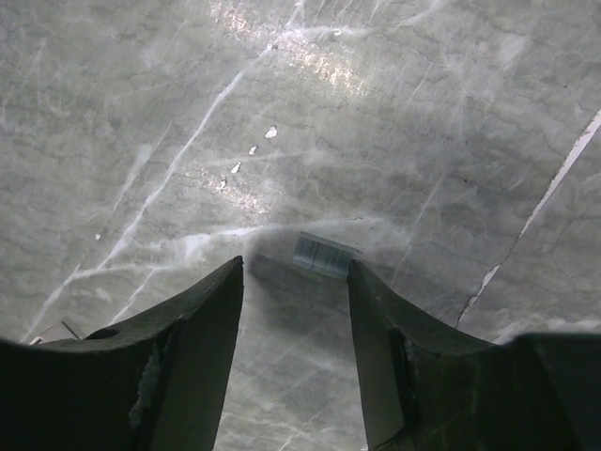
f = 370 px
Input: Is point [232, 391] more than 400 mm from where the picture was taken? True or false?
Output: false
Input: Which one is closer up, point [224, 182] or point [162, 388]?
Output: point [162, 388]
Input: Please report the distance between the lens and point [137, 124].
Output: roughly 151 mm
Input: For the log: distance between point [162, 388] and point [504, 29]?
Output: roughly 142 mm
